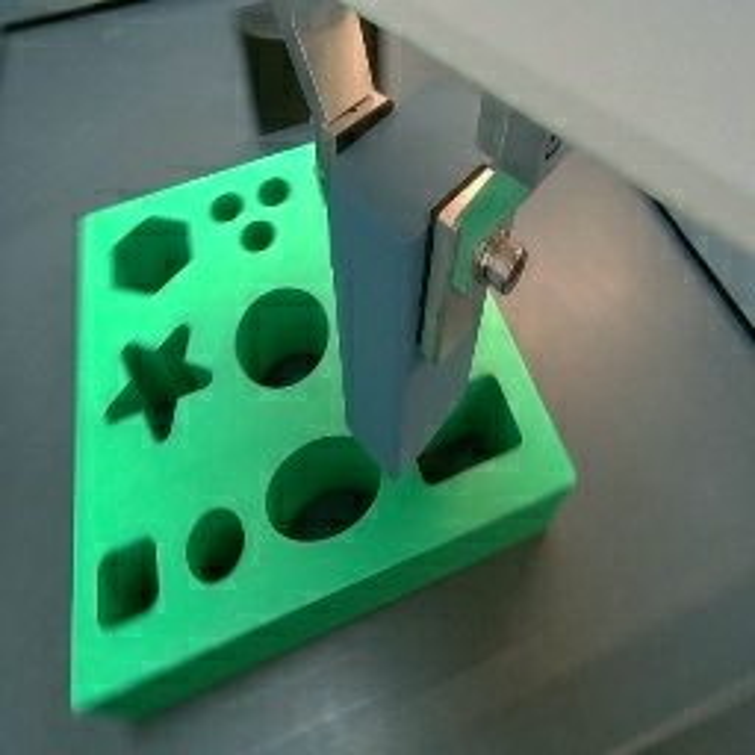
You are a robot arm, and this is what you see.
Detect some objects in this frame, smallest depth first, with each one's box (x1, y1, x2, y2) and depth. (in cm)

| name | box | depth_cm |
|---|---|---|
| green shape sorting board | [71, 145, 575, 717] | 21.9 |
| dark cylindrical object | [236, 3, 380, 133] | 39.8 |

